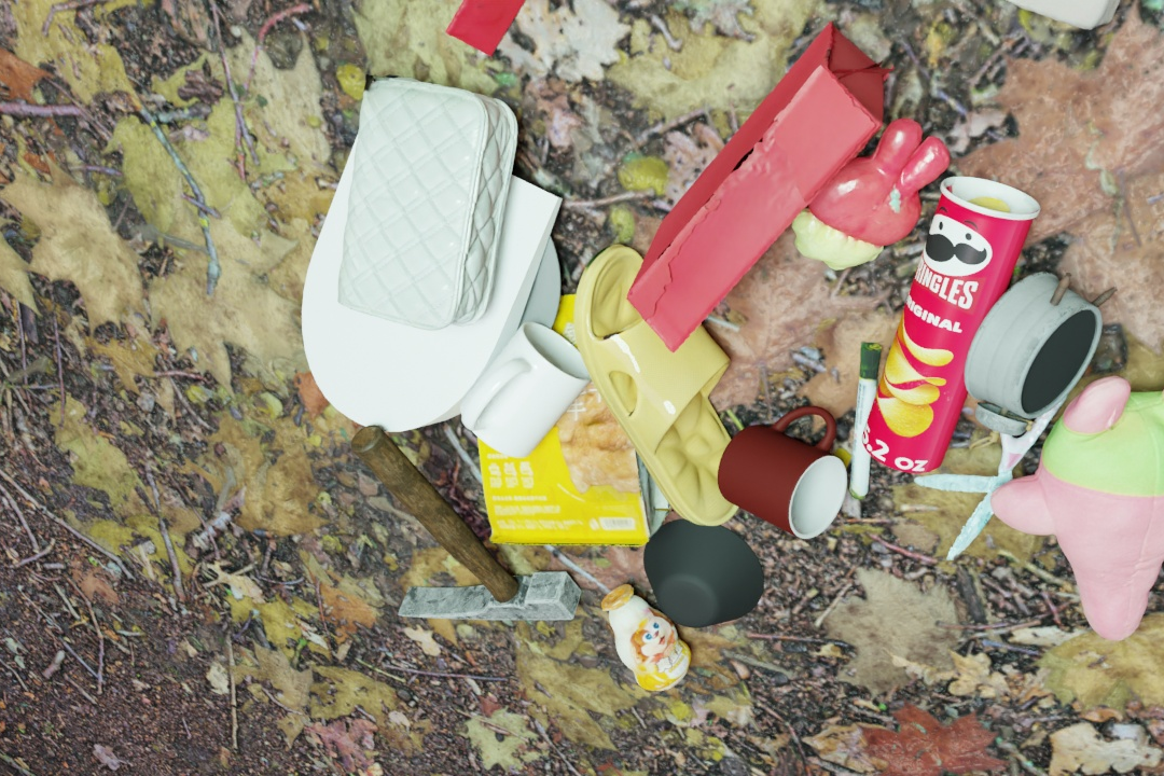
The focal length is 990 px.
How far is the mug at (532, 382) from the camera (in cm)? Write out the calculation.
Opposite edges: (568, 340), (483, 442)
Real size across the view ≈ 11.0 cm
Size in pixels = sqrt((568 - 483)^2 + (442 - 340)^2) = 133 px
Distance = focal length * real size / size in pixels = 990 * 11.0 / 133 = 81.9 cm
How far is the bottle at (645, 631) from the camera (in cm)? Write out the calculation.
Opposite edges: (611, 590), (678, 683)
Real size across the view ≈ 11.5 cm
Size in pixels = sqrt((678 - 611)^2 + (683 - 590)^2) = 115 px
Distance = focal length * real size / size in pixels = 990 * 11.5 / 115 = 99.0 cm
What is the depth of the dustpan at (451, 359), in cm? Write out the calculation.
Opposite edges: (352, 155), (352, 421)
Real size across the view ≈ 23.7 cm
Size in pixels = 421 - 155 = 266 px
Distance = focal length * real size / size in pixels = 990 * 23.7 / 266 = 88.2 cm
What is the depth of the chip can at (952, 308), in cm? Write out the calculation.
Opposite edges: (995, 182), (902, 472)
Real size across the view ≈ 23.0 cm
Size in pixels = sqrt((995 - 902)^2 + (472 - 182)^2) = 305 px
Distance = focal length * real size / size in pixels = 990 * 23.0 / 305 = 74.7 cm
